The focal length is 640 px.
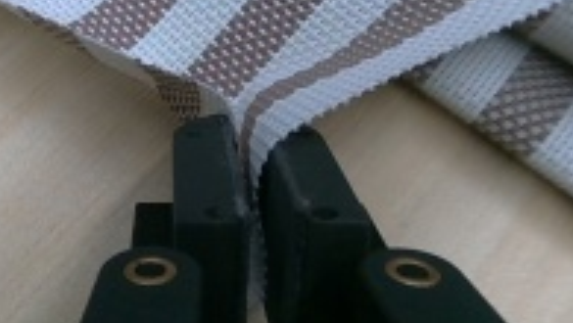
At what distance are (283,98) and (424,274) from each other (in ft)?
0.111

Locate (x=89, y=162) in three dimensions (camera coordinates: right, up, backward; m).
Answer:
(-0.038, 0.000, -0.120)

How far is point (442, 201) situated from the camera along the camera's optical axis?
0.129 m

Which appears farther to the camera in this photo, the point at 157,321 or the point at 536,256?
the point at 536,256

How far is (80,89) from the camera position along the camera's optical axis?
12.6cm

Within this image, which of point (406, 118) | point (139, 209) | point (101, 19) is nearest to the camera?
point (139, 209)

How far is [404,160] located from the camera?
13.1 cm

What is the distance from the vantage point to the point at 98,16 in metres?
0.111

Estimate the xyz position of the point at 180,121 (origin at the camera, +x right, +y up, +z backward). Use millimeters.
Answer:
(-19, 7, -115)

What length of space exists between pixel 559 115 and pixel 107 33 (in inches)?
3.32

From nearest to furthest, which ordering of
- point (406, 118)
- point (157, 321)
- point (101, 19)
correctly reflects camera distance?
point (157, 321) → point (101, 19) → point (406, 118)

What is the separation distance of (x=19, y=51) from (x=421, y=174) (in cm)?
8.6

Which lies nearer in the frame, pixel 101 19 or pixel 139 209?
pixel 139 209

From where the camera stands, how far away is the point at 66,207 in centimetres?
11.6

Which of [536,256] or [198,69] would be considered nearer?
[198,69]

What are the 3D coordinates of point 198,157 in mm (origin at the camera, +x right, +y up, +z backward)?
(-12, 1, -88)

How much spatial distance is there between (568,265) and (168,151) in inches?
3.04

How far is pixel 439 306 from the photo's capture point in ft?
0.224

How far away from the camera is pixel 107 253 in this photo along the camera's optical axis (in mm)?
115

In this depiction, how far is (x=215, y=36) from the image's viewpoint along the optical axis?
0.109m

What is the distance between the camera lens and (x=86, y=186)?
0.119 meters

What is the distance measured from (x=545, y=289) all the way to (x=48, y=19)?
0.104m
